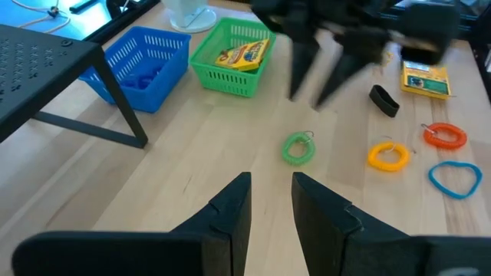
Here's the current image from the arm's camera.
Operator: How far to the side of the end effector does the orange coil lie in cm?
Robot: Roughly 27.4 centimeters to the right.
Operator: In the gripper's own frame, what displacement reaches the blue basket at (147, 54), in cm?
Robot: Move 19.8 centimeters to the left, 4.8 centimeters up and 39.1 centimeters forward.
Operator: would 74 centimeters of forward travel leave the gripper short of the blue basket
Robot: nope
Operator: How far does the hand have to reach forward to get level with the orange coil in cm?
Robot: Still 25.5 centimeters.
